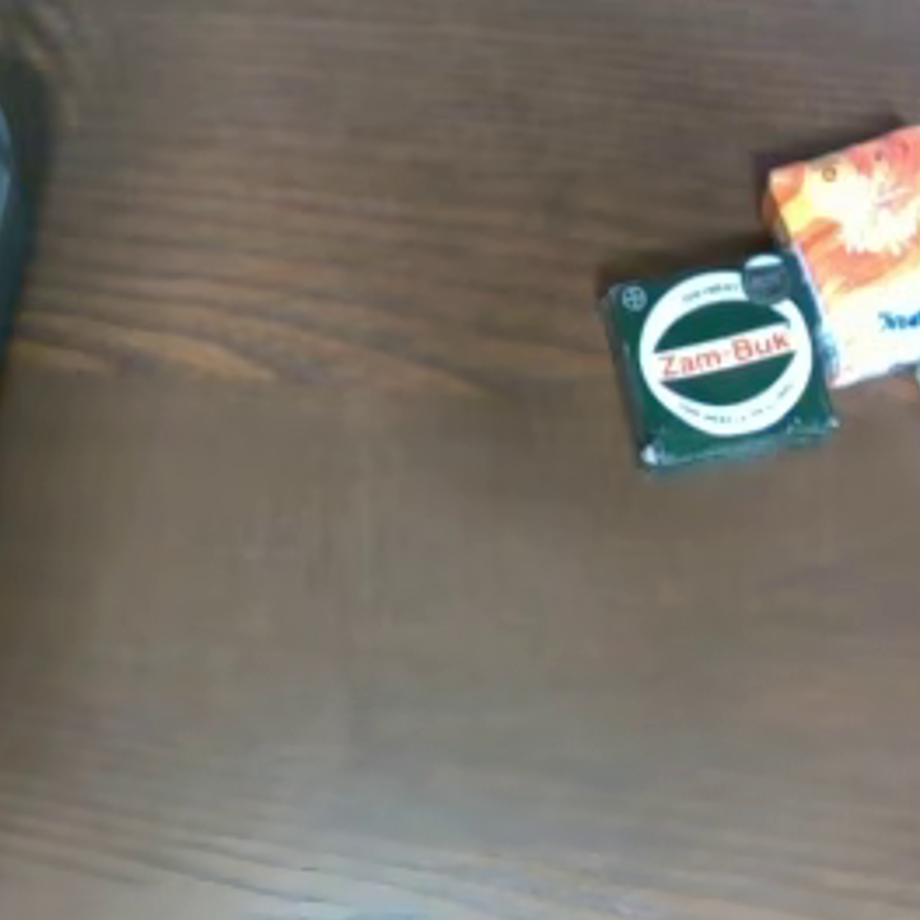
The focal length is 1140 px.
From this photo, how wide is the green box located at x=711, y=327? 6.6 cm
